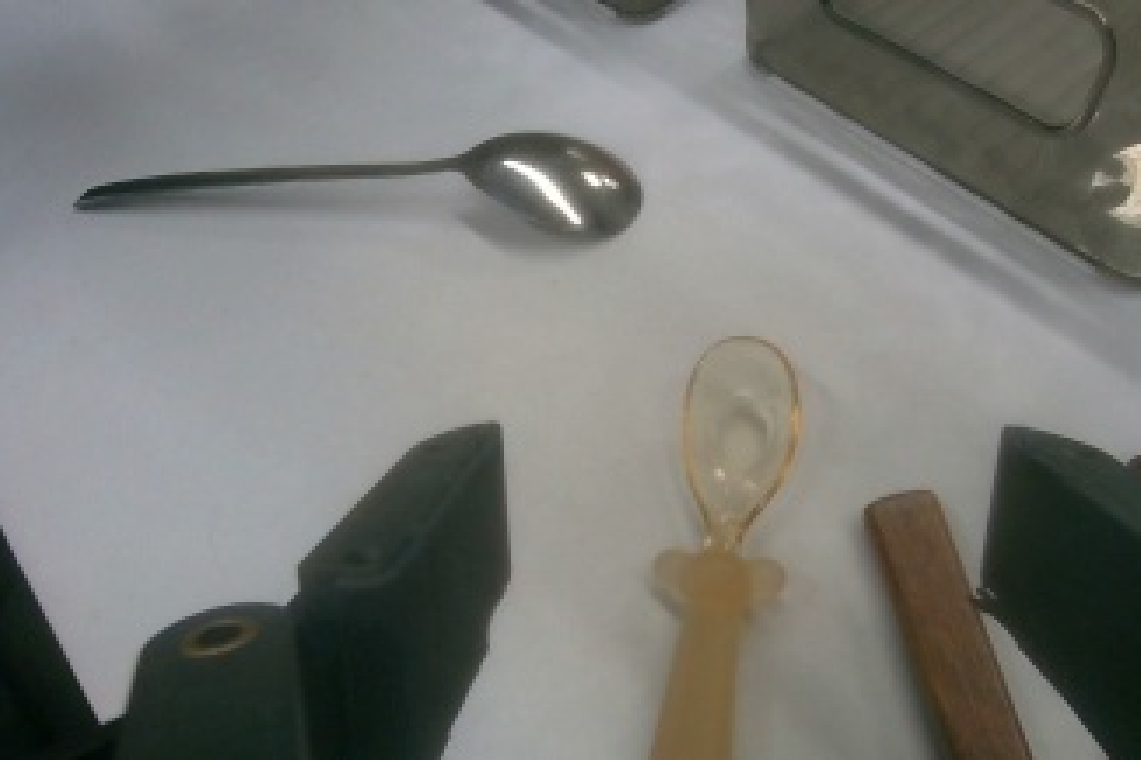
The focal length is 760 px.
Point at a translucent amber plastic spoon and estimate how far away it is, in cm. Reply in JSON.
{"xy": [743, 411], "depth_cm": 18.8}
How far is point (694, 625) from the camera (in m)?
0.152
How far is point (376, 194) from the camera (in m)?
0.235
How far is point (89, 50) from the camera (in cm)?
28.4
